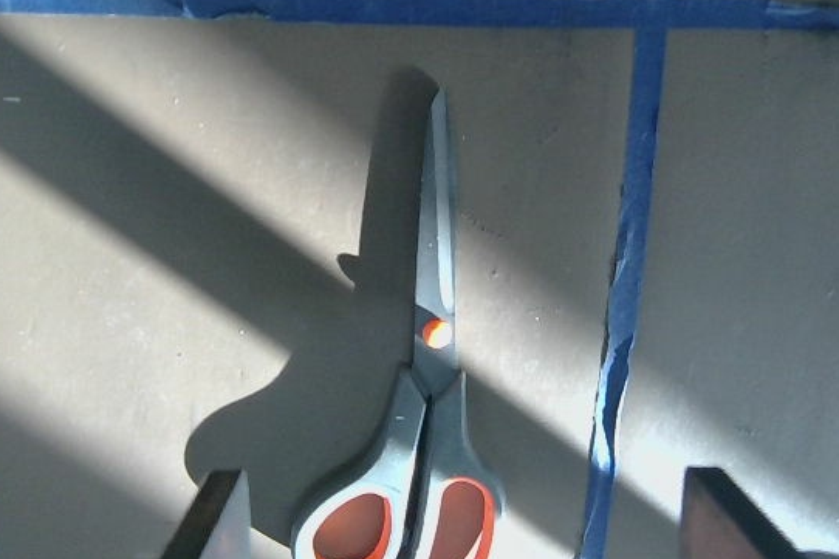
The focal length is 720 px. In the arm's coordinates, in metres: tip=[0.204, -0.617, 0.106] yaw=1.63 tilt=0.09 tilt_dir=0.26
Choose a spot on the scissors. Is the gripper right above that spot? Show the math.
Scissors: pixel (418, 497)
Where the gripper would land: (446, 337)
Error right in the picture ≈ -0.010 m
Error up in the picture ≈ -0.062 m
Picture right, in the arm's axes = (cos(yaw), sin(yaw)) = (cos(1.63), sin(1.63)) = (-0.059, 0.998)
Picture up, in the arm's axes = (-sin(yaw), cos(yaw)) = (-0.998, -0.059)
Move = error right * picture right + error up * picture up = -0.010 * (-0.059, 0.998) + (-0.062) * (-0.998, -0.059) = (0.062, -0.006) m
Target = tip + move = (0.204, -0.617) + (0.062, -0.006) = (0.266, -0.623) m
Distance to move = sqrt(0.062^2 + (-0.006)^2) = 0.062 m
Lined up (within 0.02 m)? 0.062 >= 0.02, so no
